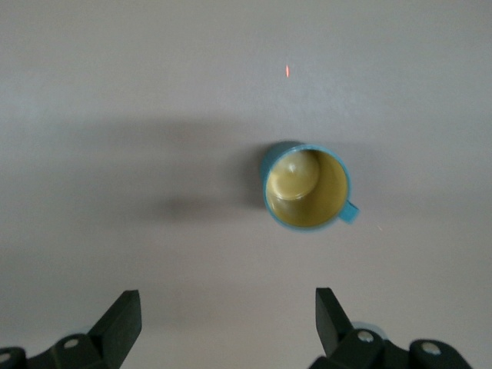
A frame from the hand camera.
Input: Right or left: which way to slide the gripper toward the cup?
Output: right
Input: how far forward along the approach axis is the cup relative to the finger tips
Output: 20.8 centimetres
Input: Give the vertical distance between the gripper's pointing direction and the cup in the hand-mounted camera view.
Output: up 4.6 centimetres
